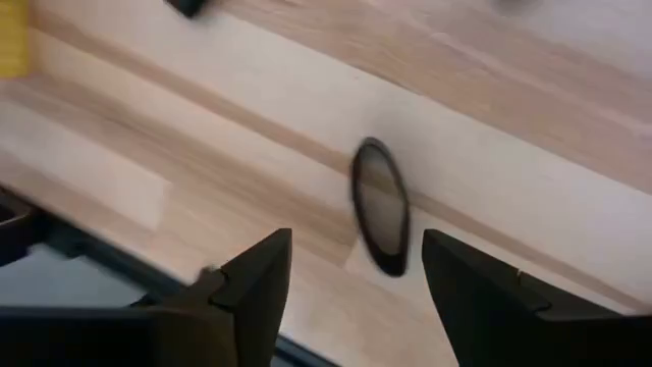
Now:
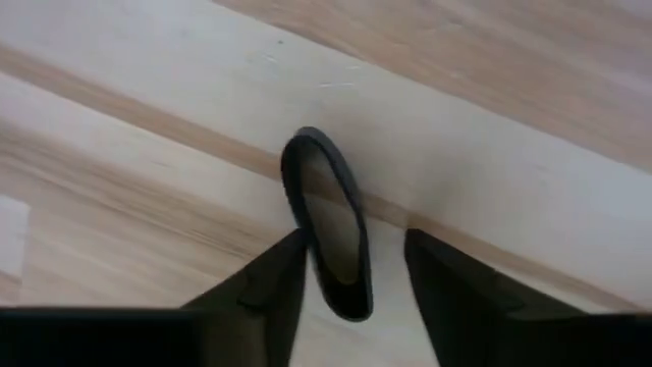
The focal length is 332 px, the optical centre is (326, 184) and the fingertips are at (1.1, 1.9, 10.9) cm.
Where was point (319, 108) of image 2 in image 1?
[380, 124]
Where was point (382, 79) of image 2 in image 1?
[428, 106]
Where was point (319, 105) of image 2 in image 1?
[380, 122]
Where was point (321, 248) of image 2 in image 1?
[369, 228]
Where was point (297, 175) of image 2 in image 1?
[358, 171]
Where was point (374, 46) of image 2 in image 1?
[424, 83]
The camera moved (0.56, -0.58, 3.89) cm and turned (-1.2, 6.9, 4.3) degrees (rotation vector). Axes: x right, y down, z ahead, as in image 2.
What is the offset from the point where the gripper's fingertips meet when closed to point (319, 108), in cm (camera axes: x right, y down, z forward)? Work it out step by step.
In image 1: (380, 124)
Lens distortion: small
With the camera's turn undone = (380, 124) rotated by (1.2, -6.9, -4.3) degrees = (335, 115)
Shift in x = 335 - 319 = 16 px
Pixels from centre = 335 - 326 = 9 px
Depth = (focal length * move right - pixels from centre * move ahead) / shift = (332 * 0.56 - 9 * 3.89) / 16 = (185.92 - 35.01) / 16 = 150.91 / 16 = 9.4 cm
Right of the camera = (x - centre x) * depth / focal length = (319 - 326) * 9.4 / 332 = -0.2 cm
Down from the camera = (y - centre y) * depth / focal length = (108 - 184) * 9.4 / 332 = -2.2 cm
From the fingertips = (right, down, depth) - fingertips = (-0.2, -2.2, 9.4) - (1.1, 1.9, 10.9) = (-1.3, -4.1, -1.5) cm
Between the fingers? no
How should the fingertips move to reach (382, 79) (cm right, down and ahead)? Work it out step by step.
In image 1: (428, 106)
Lens distortion: small
With the camera's turn undone = (428, 106) rotated by (1.2, -6.9, -4.3) degrees = (380, 95)
Shift in y = 95 - 79 = 16 px
Pixels from centre = 95 - 184 = -89 px
Depth = (focal length * move down - pixels from centre * move ahead) / shift = (332 * (-0.58) - (-89) * 3.89) / 16 = (-192.56 - (-346.21)) / 16 = 153.65 / 16 = 9.6 cm
Right of the camera = (x - centre x) * depth / focal length = (382 - 326) * 9.6 / 332 = 1.6 cm
Down from the camera = (y - centre y) * depth / focal length = (79 - 184) * 9.6 / 332 = -3.0 cm
From the fingertips = (right, down, depth) - fingertips = (1.6, -3.0, 9.6) - (1.1, 1.9, 10.9) = (0.5, -4.9, -1.3) cm
Between the fingers? no
